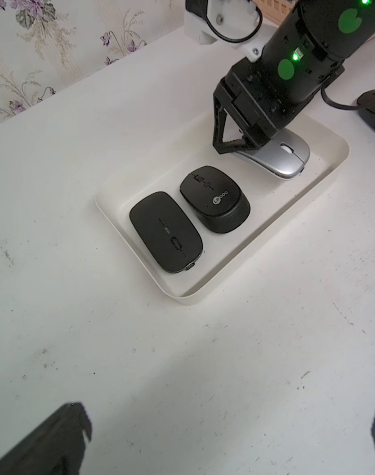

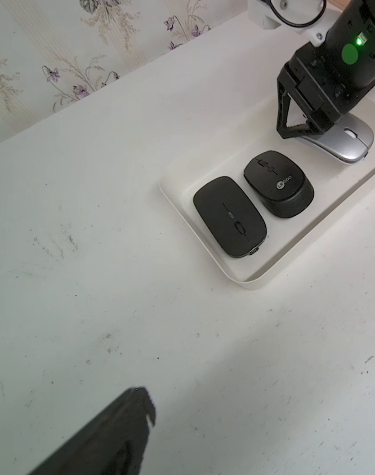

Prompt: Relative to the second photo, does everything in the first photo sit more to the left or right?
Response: left

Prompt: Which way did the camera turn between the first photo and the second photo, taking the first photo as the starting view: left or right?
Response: left

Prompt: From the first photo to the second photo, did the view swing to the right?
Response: no

